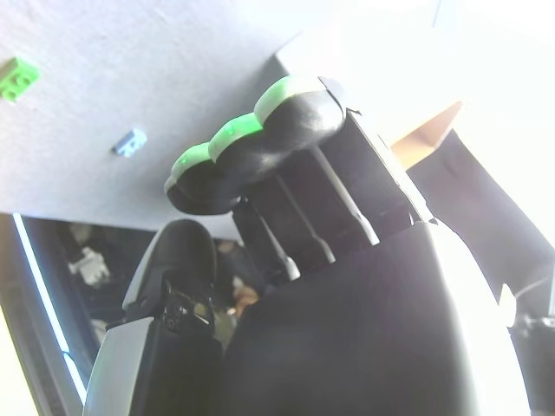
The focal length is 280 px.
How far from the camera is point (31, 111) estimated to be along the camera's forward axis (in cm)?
24.1

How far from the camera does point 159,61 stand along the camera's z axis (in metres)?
0.27

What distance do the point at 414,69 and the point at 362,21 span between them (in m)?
0.08

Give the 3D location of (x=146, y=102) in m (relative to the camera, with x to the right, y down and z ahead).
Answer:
(-0.156, -0.124, 0.297)

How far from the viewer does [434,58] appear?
0.29m

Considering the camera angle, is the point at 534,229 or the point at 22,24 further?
the point at 534,229

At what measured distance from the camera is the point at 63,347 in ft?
1.58

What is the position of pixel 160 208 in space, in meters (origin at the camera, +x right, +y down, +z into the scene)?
(-0.233, -0.022, 0.489)

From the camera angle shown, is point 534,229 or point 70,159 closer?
point 70,159

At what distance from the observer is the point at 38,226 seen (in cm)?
58.2

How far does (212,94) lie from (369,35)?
0.19 meters

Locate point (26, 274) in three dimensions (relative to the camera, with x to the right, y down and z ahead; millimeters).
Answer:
(-491, 97, 508)

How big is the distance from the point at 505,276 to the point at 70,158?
27.95 inches

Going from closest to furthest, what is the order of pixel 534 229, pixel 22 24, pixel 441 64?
1. pixel 22 24
2. pixel 441 64
3. pixel 534 229

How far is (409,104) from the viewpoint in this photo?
0.925ft

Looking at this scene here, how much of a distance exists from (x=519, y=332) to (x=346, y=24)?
0.56 meters

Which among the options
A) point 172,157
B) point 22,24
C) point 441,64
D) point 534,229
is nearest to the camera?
point 22,24

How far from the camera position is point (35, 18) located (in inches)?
7.46

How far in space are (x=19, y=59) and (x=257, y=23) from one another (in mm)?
201

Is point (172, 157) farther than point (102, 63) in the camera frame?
Yes

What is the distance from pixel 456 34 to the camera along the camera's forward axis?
17.01 inches

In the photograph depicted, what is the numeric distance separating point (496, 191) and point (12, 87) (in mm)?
722

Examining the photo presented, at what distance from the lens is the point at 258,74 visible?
0.35 m
